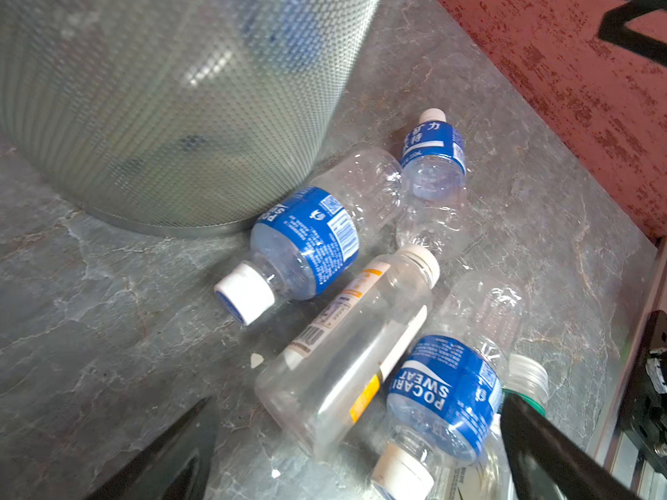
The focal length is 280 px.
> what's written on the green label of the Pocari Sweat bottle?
That label is blue, not green; it reads POCARI SWEAT
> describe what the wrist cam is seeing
Several plastic bottles lie on a grey, stone-patterned floor beside a metal mesh bin, with dark gripper tips at the bottom edge and a reddish surface at the upper right.
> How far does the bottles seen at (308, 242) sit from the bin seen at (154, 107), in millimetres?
93
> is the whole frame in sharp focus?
No, the gripper tips are blurry
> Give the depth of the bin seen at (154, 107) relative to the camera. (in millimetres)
124
